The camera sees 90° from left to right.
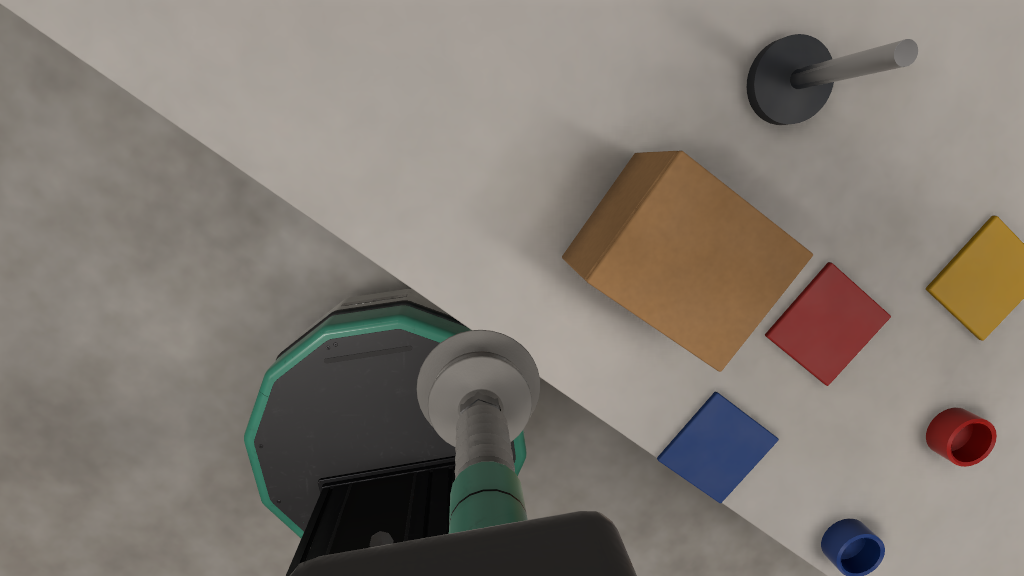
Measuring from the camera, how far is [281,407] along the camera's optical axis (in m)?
0.98

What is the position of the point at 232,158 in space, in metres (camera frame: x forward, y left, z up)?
(0.409, 0.223, 0.103)

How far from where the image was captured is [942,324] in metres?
0.51

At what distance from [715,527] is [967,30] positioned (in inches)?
53.59

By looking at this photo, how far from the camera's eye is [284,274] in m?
1.16

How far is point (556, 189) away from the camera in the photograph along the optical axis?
0.44 meters

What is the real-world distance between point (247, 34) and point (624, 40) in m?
0.29

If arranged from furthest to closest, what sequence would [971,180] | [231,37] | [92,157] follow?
1. [92,157]
2. [971,180]
3. [231,37]

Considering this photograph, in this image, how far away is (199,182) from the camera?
3.608ft

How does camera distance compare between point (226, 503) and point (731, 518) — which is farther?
point (731, 518)

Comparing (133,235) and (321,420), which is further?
(133,235)

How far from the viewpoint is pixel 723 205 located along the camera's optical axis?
0.36 m

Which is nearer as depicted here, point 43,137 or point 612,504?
point 43,137

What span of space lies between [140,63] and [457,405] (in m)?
0.40

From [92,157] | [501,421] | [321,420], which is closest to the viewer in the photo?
[501,421]

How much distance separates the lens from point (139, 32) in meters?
0.38

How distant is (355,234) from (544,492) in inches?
44.34

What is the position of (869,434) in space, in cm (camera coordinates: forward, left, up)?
(53.1, -37.1, -15.2)

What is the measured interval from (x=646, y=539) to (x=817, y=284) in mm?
1193

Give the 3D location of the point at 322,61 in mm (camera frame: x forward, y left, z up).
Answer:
(398, 147, 176)

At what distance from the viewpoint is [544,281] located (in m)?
0.46

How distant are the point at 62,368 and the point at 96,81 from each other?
25.24 inches

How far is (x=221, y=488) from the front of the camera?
127.4cm
